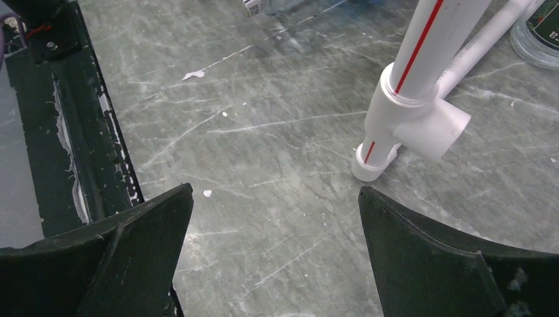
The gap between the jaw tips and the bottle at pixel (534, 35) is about 0.395 meters.
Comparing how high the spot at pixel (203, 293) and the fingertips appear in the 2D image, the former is lower.
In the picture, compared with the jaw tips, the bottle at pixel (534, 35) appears higher.
